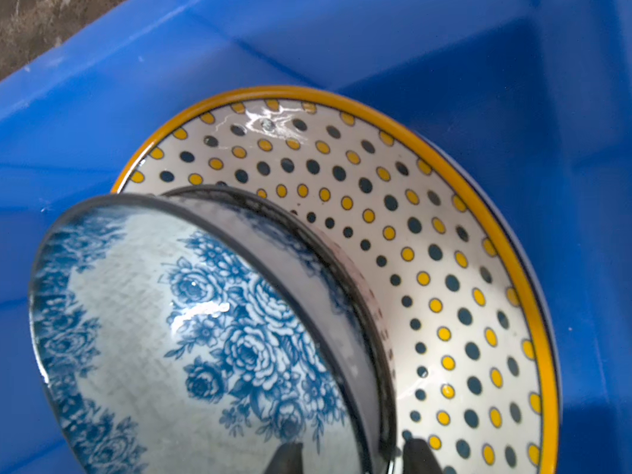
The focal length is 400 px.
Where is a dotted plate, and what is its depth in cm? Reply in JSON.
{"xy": [299, 145], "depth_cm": 15.4}
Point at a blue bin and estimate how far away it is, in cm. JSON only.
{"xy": [493, 9], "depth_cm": 15.0}
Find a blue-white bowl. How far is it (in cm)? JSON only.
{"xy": [212, 350], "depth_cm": 15.7}
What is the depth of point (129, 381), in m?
0.147
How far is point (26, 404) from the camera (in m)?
0.260
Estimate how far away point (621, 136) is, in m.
0.084
